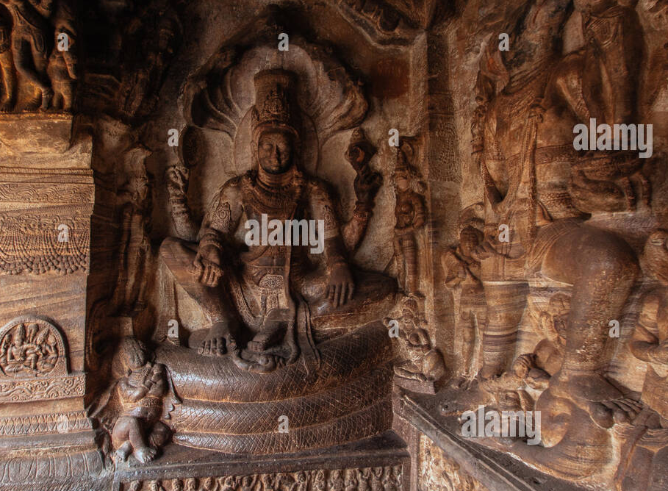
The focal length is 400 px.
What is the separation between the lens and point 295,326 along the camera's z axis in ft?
12.6

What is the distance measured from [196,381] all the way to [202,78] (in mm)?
2990

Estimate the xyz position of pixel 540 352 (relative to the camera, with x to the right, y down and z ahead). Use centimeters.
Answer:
(143, 77, 304)

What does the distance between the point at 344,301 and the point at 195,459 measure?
1907 millimetres

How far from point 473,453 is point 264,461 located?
160cm

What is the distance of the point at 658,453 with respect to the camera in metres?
2.12

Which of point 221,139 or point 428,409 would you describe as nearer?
point 428,409

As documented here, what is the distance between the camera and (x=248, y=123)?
443cm

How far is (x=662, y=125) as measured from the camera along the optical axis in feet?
8.40

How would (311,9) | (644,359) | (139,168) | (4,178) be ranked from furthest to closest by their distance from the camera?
1. (311,9)
2. (139,168)
3. (4,178)
4. (644,359)

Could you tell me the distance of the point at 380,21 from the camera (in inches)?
172

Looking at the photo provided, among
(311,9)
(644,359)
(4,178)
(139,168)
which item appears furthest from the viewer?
(311,9)

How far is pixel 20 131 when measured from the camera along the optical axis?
3195 mm

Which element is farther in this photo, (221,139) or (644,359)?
(221,139)

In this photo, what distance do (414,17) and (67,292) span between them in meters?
4.39

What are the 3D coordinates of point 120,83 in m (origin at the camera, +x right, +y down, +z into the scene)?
(-1.98, -1.49, 3.59)

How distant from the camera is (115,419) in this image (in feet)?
10.6

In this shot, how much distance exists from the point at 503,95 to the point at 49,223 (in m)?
3.88

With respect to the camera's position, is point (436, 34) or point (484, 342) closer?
point (484, 342)

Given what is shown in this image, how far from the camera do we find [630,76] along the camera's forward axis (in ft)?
8.52

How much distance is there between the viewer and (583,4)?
9.21 feet

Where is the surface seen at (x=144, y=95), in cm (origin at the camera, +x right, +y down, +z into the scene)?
(-183, -143, 376)

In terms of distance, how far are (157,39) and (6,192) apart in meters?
2.01
